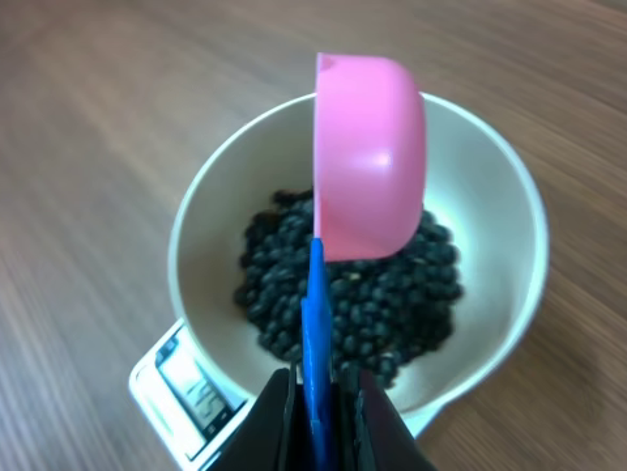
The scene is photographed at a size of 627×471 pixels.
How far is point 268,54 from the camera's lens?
40.7 centimetres

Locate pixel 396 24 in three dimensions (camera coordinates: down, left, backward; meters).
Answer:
(-0.196, -0.078, -0.389)

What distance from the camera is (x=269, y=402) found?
7.5 centimetres

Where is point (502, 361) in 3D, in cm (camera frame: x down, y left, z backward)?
(7.4, -11.1, -24.5)

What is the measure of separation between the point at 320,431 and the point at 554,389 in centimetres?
21.3

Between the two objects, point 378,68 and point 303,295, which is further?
point 303,295

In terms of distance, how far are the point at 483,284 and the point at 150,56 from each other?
40.2cm

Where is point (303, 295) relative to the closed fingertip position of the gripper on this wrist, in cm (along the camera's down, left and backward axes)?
(-0.3, 0.8, -12.9)

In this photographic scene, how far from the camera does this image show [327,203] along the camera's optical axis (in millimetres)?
133

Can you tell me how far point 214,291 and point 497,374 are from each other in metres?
0.168

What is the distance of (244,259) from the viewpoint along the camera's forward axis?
244mm

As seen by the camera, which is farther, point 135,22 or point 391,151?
point 135,22

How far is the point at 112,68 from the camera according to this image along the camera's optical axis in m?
0.448

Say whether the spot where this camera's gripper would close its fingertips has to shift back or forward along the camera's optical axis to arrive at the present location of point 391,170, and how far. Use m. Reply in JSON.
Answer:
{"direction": "forward", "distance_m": 0.034}

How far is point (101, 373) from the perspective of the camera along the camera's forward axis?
0.296 metres

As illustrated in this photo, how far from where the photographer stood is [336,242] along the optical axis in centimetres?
14.0

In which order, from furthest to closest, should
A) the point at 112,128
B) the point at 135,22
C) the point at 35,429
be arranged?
the point at 135,22 > the point at 112,128 > the point at 35,429

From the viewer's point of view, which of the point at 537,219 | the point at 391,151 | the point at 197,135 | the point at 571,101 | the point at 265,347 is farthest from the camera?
the point at 197,135

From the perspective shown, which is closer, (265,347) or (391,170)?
(391,170)

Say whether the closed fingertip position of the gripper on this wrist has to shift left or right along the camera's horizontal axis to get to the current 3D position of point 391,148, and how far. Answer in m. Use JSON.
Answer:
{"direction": "right", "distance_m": 0.021}

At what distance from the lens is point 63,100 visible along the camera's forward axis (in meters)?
0.441

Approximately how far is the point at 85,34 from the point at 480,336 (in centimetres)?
52.5

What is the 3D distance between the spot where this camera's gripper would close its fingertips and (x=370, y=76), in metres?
0.098

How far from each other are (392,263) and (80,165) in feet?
1.034

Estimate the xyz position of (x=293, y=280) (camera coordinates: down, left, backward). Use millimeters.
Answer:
(24, 10, -228)

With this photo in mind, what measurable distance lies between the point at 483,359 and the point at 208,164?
0.527 ft

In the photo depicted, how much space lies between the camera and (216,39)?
1.419 feet
